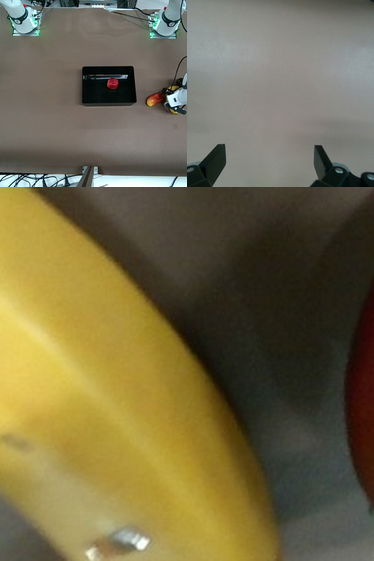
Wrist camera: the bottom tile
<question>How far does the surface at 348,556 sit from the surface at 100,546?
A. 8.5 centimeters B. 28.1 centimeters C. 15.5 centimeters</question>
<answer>A</answer>
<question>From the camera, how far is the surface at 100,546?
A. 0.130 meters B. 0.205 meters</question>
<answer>A</answer>
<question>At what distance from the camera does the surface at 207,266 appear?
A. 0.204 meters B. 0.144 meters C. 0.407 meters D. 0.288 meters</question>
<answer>B</answer>
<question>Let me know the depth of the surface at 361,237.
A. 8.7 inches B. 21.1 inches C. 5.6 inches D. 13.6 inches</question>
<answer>C</answer>
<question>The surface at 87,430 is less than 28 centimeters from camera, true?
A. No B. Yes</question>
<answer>B</answer>
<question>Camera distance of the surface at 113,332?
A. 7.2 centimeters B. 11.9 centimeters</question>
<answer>B</answer>
